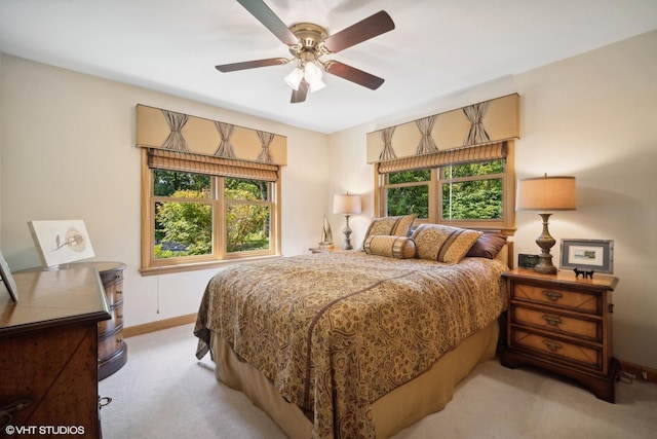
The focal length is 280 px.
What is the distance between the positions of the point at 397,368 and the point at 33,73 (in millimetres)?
3621

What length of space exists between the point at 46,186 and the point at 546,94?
4.46 meters

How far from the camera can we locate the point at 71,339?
0.78 meters

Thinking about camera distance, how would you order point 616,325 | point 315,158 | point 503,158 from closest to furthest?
point 616,325, point 503,158, point 315,158

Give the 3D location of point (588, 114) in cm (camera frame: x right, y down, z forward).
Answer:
(213, -86, 233)

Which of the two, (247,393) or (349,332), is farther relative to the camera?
(247,393)

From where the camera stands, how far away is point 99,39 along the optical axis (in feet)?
7.01

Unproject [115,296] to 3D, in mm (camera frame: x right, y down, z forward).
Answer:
(-1723, 623, 2303)

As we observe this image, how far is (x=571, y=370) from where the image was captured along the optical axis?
1.94 meters

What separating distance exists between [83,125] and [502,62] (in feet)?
12.5

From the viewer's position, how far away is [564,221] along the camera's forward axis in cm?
244

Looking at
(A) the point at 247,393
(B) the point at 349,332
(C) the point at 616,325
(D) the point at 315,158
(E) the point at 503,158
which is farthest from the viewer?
(D) the point at 315,158

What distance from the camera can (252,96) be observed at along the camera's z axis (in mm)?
3143

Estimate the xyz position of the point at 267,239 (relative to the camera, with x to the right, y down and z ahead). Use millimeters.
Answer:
(-874, 279, 4074)

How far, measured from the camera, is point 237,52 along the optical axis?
234cm

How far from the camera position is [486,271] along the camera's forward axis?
2211mm

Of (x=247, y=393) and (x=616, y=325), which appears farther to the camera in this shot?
(x=616, y=325)

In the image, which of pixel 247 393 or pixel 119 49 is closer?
pixel 247 393

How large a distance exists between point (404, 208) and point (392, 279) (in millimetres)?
2156

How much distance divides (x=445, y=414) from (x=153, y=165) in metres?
3.33

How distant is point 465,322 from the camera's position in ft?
6.05

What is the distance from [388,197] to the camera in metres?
3.90

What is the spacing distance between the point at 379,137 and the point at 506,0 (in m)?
2.09
